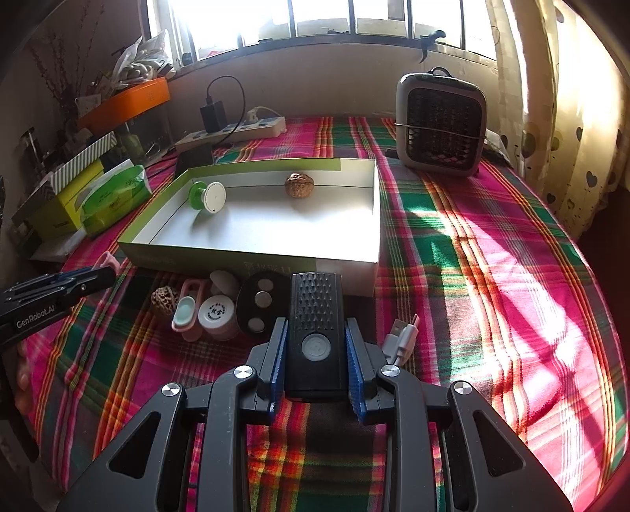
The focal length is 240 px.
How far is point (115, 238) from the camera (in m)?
0.26
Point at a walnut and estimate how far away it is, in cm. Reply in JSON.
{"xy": [298, 185], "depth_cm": 23.7}
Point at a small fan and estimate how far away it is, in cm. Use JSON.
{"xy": [440, 112], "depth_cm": 21.5}
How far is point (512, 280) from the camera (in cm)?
15.7
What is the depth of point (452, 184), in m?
0.26
